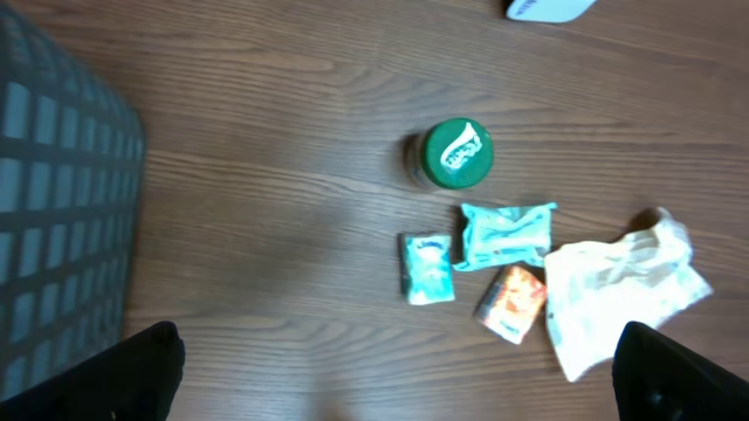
Is the breadth of the jar lid smaller than 9.6 cm? True or false?
True
How far back from the lens is the jar lid in cm?
34.5 cm
